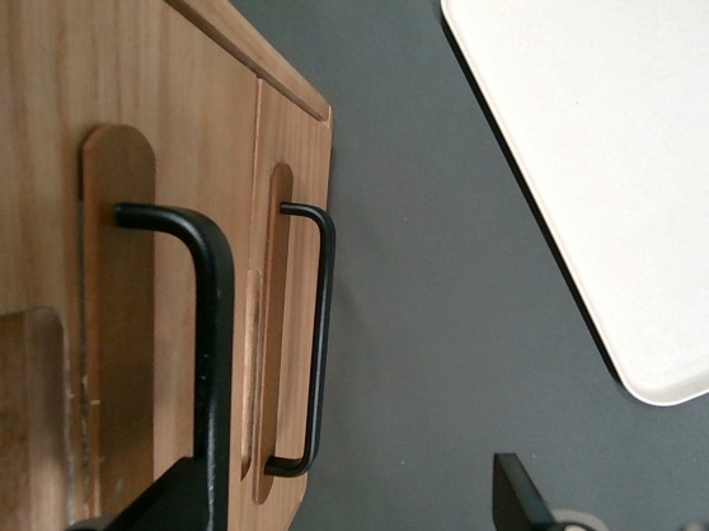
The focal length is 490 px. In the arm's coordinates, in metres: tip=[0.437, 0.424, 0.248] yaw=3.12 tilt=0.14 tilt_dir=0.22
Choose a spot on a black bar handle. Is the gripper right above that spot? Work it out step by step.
Black bar handle: at (195, 230)
Going straight down, the gripper lands at: (406, 306)
Error right in the picture ≈ -0.036 m
Error up in the picture ≈ 0.074 m
Picture right, in the arm's axes = (cos(yaw), sin(yaw)) = (cos(3.12), sin(3.12)) = (-1.000, 0.022)
Picture up, in the arm's axes = (-sin(yaw), cos(yaw)) = (-0.022, -1.000)
Move = error right × picture right + error up × picture up = -0.036 × (-1.000, 0.022) + 0.074 × (-0.022, -1.000) = (0.034, -0.075) m
Goal = tip + move = (0.437, 0.424) + (0.034, -0.075) = (0.471, 0.349) m
Distance to move = √(0.034² + (-0.075)²) = 0.082 m
Lined up (within 0.02 m)? 0.082 ≥ 0.02, so no
